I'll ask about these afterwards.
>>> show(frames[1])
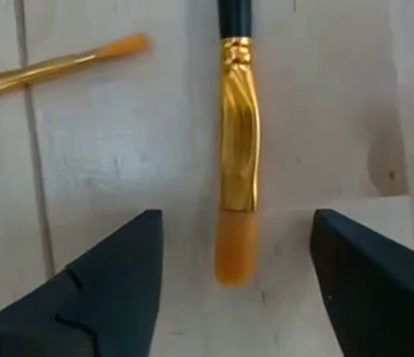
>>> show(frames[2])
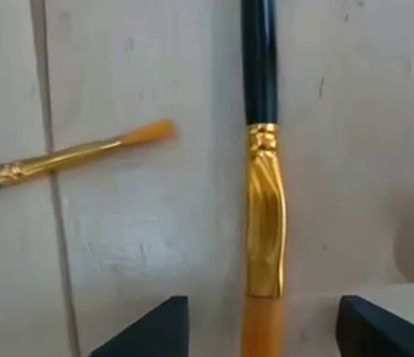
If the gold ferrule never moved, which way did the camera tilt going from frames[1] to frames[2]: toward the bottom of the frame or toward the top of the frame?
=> toward the top of the frame
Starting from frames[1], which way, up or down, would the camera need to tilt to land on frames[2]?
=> up
